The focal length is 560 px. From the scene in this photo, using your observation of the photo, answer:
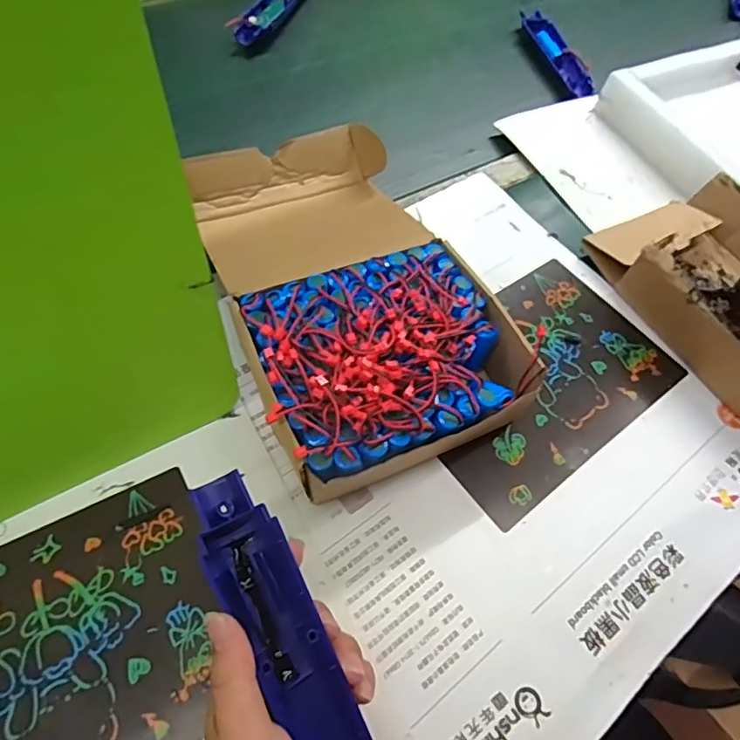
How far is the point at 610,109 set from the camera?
591mm

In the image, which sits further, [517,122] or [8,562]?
[517,122]

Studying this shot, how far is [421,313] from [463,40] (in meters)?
0.49

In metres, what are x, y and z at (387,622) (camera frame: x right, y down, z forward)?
(0.010, 0.146, 0.327)

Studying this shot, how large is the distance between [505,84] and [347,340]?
0.46 metres

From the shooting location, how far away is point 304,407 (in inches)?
12.75

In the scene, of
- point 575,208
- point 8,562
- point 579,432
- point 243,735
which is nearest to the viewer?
point 243,735

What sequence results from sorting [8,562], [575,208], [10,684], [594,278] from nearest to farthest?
[10,684]
[8,562]
[594,278]
[575,208]

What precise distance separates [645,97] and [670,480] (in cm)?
38.4

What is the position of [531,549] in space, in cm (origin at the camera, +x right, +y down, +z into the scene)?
(10.2, 11.3, 35.7)

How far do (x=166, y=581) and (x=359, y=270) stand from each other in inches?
9.15

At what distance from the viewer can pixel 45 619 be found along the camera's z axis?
0.31 m

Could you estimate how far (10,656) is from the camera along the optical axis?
0.976 feet

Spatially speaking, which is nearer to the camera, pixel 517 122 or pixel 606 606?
pixel 606 606

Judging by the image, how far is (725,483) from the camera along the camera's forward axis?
39.4cm

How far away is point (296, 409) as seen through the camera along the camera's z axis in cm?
32.4

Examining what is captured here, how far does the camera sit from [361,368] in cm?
33.6

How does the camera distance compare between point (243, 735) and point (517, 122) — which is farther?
point (517, 122)

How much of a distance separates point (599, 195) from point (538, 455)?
291 millimetres

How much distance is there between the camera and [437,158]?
1.838 feet

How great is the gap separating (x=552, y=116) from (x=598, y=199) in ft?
0.40

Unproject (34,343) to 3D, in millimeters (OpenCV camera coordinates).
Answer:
(-340, -27, 573)

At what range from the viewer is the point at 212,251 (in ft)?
1.46
